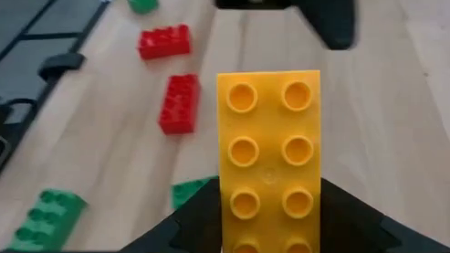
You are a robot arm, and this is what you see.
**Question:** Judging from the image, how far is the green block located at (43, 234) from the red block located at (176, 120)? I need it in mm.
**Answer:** 140 mm

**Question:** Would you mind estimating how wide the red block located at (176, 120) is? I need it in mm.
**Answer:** 34 mm

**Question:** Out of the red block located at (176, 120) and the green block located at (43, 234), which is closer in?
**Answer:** The green block

